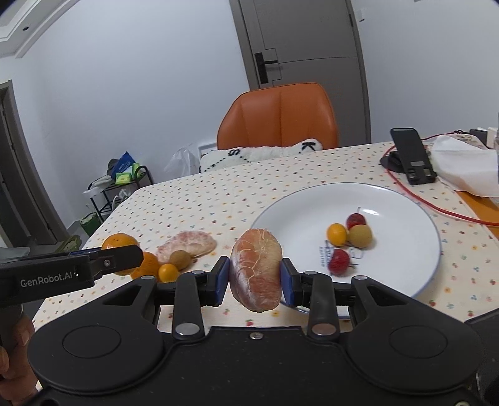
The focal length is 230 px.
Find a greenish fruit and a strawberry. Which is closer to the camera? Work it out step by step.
Greenish fruit: pixel (180, 259), depth ~ 27.4 cm
Strawberry: pixel (339, 261), depth ~ 20.8 cm
Compare the depths: 20.8 < 27.4
Answer: strawberry
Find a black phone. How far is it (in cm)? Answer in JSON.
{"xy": [412, 156], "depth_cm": 34.1}
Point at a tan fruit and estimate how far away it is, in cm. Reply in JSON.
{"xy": [360, 236], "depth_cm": 23.1}
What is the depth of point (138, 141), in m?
1.735
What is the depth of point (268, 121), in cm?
84.3
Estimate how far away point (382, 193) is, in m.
0.265
